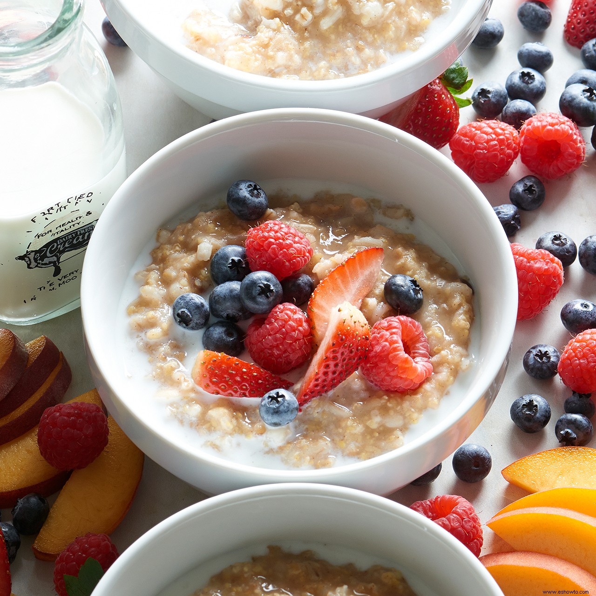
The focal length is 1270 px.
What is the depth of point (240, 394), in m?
0.44
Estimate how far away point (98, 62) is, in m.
0.48
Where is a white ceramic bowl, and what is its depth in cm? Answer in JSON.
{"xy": [322, 165], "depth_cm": 49.3}
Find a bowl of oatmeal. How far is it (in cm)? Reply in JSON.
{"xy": [337, 227], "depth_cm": 48.4}
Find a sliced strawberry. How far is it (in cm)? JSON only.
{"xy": [336, 352], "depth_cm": 43.1}
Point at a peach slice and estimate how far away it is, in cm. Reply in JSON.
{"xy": [93, 496], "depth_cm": 47.4}
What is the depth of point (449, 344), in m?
0.45
